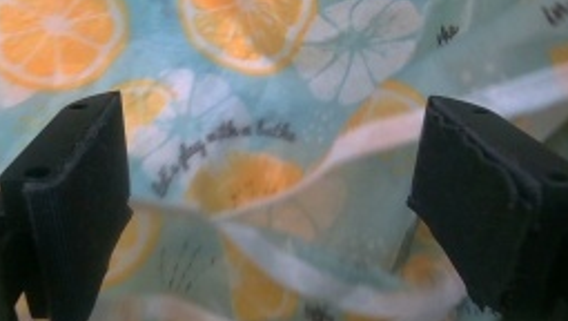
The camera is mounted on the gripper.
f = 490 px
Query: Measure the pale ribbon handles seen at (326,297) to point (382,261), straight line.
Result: 0.020 metres
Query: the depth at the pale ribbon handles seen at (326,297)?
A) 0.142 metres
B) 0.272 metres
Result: A
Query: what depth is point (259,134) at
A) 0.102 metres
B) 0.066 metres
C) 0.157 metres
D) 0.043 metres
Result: C
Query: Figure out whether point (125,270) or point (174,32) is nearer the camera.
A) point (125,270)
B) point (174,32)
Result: A
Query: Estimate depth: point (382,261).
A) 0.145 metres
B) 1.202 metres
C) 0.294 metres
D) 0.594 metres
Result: A
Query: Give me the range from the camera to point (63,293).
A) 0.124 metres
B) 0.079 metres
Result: B
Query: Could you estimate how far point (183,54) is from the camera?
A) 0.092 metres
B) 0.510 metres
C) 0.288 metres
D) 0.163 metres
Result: D
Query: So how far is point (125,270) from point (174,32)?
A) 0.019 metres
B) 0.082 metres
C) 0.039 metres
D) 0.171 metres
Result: B
